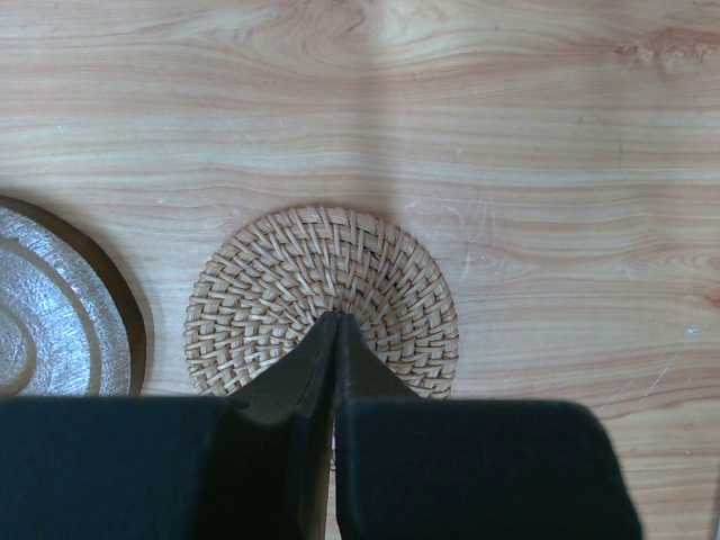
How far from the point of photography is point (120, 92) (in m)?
0.14

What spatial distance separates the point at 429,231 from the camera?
152 millimetres

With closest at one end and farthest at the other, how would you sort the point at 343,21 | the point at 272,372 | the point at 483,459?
1. the point at 483,459
2. the point at 272,372
3. the point at 343,21

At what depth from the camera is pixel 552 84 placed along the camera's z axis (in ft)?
0.46

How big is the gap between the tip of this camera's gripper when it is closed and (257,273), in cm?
3.3

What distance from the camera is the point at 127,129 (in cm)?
14.3

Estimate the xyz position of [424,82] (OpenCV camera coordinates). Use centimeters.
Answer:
(2.2, -6.0, 14.1)

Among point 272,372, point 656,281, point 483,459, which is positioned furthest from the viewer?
point 656,281

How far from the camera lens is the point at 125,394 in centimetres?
15.6

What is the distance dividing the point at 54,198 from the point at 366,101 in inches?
4.36

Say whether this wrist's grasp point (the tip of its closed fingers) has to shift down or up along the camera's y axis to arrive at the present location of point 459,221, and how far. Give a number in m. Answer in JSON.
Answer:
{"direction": "up", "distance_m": 0.035}

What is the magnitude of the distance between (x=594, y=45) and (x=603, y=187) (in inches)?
1.79

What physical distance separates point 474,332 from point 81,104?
155mm

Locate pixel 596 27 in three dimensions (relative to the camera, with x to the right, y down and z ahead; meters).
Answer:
(0.076, -0.076, 0.137)

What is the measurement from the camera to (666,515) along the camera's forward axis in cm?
18.0

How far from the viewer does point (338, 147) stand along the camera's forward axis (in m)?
0.14

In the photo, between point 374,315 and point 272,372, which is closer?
point 272,372

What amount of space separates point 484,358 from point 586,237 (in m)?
0.06

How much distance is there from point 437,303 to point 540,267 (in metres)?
0.04

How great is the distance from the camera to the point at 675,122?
14.4cm

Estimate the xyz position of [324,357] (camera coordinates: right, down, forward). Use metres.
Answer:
(-0.008, 0.022, 0.108)

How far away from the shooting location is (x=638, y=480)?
176mm

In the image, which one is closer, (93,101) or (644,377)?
(93,101)

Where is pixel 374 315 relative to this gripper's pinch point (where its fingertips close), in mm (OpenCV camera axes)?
(12, -3, 4)

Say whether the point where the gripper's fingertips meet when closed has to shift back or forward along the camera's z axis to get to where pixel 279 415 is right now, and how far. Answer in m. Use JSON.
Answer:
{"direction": "back", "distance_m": 0.082}

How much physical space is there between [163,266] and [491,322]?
119mm
